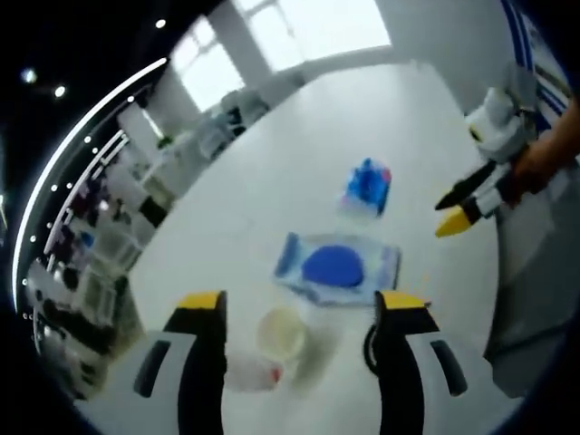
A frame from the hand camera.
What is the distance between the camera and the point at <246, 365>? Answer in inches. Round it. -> 10 in
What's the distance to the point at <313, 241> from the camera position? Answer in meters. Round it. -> 0.37 m
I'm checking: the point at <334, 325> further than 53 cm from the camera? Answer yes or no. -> no
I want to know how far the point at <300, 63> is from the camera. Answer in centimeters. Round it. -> 206 cm
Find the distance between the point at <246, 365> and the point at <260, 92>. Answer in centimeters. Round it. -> 168 cm
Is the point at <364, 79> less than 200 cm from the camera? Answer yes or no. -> yes
